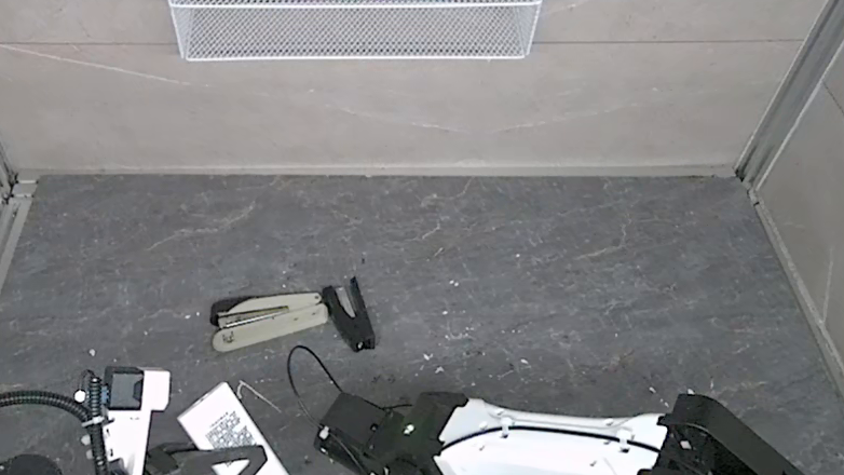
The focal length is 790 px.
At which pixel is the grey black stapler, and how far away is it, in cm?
(242, 320), 103.6 cm
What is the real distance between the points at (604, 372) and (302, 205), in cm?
49.1
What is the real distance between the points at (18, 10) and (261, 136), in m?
0.374
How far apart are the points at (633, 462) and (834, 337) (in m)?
0.770
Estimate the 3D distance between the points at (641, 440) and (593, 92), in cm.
74.3
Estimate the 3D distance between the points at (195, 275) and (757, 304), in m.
0.779
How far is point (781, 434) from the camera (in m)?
0.963
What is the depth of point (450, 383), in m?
0.998
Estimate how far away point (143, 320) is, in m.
1.059
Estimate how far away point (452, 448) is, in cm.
61.2
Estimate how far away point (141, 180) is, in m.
1.235
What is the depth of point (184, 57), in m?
0.961
